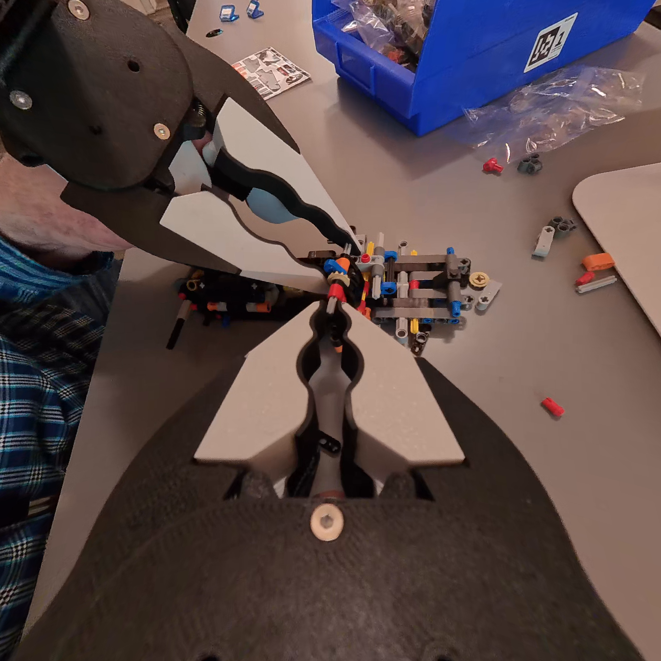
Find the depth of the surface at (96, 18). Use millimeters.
Around 104 millimeters.

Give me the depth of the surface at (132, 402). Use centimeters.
Around 20.1 centimeters.

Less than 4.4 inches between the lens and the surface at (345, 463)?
Nope.

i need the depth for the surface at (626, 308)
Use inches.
Around 6.8 inches.

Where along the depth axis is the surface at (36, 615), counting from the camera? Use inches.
Around 6.0 inches.

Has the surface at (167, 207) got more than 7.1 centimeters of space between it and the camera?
Yep.

